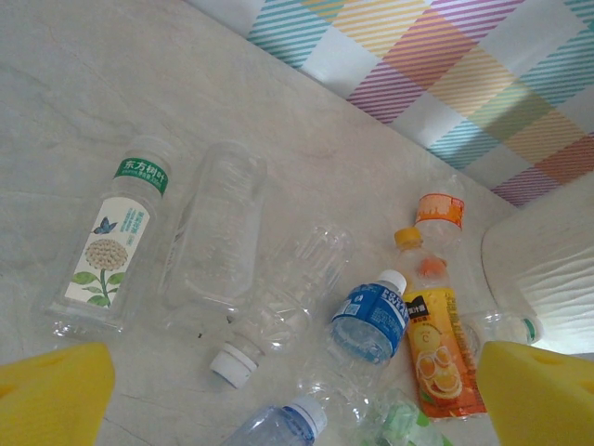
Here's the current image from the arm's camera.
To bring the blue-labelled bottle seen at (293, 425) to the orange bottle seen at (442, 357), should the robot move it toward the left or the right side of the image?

Right

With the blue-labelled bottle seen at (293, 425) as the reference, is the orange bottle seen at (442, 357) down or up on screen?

Up

